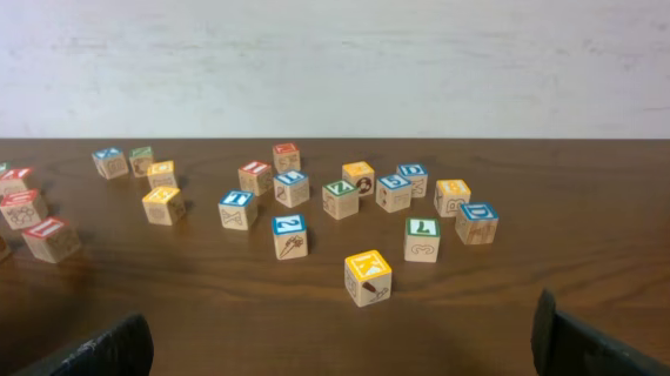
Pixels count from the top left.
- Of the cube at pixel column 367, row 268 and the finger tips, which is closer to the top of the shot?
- The cube at pixel column 367, row 268
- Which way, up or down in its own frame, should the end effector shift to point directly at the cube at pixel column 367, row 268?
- Down
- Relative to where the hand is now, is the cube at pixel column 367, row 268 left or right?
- Right
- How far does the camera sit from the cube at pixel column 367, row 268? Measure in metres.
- 0.310 m
